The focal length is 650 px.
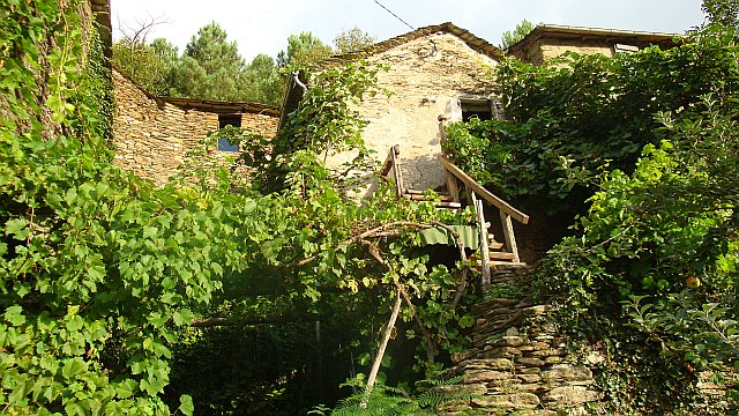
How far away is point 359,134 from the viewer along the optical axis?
8664 millimetres

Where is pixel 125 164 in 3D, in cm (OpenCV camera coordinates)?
(-531, -94, 1405)

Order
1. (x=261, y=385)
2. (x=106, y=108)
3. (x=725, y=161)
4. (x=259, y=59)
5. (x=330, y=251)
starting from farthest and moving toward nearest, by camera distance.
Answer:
(x=259, y=59)
(x=106, y=108)
(x=261, y=385)
(x=330, y=251)
(x=725, y=161)

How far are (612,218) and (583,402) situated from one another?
1968 mm

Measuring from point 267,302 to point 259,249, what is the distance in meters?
1.61

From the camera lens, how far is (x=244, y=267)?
520 centimetres

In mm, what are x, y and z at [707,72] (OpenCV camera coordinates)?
(4873, -1958, 9328)

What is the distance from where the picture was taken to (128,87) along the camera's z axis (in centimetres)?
1467

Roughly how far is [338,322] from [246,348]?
4.66ft

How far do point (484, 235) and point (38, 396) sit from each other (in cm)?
483

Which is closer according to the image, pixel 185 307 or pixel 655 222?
pixel 185 307

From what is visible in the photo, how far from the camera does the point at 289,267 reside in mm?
6430

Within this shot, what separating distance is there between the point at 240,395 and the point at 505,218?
396 cm

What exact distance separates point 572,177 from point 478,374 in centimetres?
229

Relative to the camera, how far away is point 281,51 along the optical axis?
78.3 ft

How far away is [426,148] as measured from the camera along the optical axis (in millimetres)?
10203

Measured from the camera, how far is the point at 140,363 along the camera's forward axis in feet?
14.3

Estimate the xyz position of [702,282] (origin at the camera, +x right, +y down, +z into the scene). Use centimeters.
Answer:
(339, 76, 657)

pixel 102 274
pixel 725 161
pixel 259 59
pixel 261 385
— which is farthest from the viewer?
pixel 259 59

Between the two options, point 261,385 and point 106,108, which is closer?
point 261,385

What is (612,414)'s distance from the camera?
19.1ft

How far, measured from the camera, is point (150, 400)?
14.4 feet

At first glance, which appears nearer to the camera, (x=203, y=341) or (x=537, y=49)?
(x=203, y=341)
